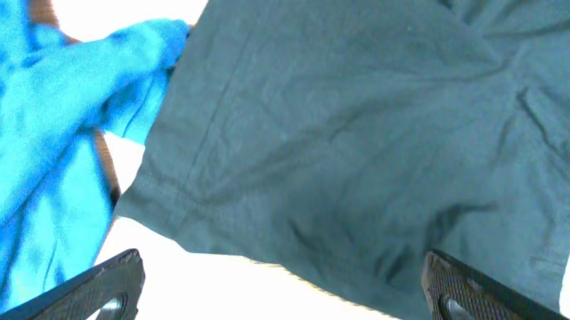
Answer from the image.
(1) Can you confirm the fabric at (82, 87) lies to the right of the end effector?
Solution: No
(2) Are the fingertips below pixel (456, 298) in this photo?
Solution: No
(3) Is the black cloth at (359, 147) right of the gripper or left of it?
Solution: Right
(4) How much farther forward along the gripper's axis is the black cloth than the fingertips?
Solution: 19.2 centimeters
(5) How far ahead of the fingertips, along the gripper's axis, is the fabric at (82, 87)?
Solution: 13.3 centimeters
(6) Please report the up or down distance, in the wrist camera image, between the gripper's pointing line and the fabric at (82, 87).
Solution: 3.0 centimeters up
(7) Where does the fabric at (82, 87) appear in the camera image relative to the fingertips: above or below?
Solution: Above
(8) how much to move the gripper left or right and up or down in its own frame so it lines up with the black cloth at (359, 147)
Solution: 7.3 centimeters right / 4.1 centimeters down
